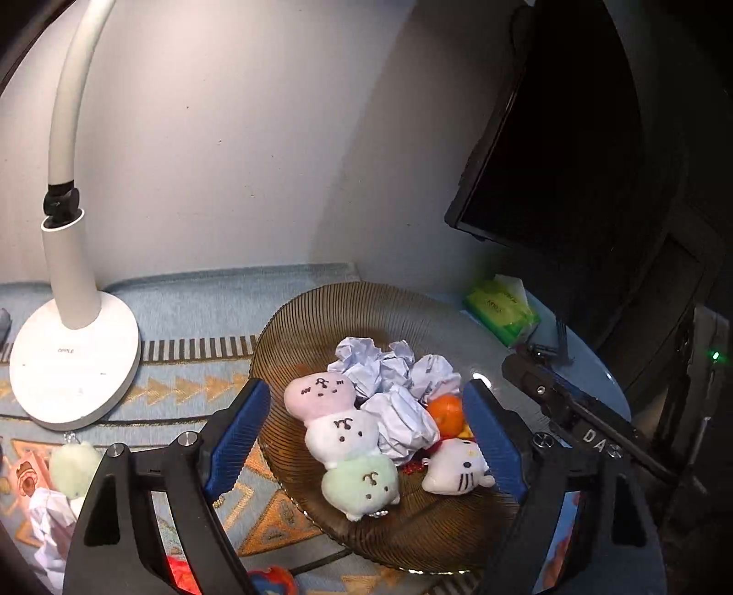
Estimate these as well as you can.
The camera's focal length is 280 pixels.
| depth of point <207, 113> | 18.4 centimetres. |
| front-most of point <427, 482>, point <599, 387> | Point <427, 482>. |
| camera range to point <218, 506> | 13.4 centimetres. |
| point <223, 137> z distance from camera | 20.7 centimetres. |
